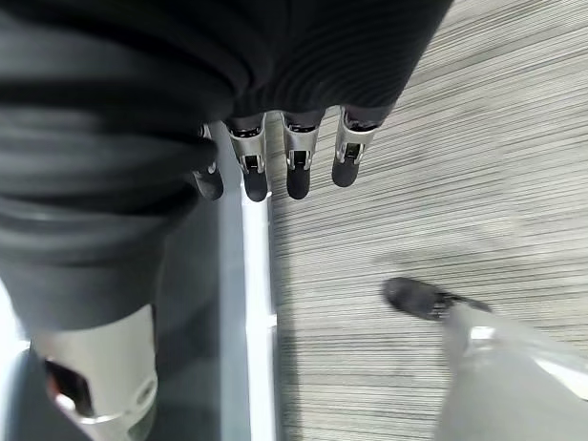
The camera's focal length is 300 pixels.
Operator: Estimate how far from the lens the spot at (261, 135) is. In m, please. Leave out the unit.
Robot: 0.161
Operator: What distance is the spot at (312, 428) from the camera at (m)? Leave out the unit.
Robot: 0.588
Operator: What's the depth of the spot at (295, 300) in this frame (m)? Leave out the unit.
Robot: 0.640
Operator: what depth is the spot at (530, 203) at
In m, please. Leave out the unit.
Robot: 0.543
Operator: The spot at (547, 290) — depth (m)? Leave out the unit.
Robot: 0.514
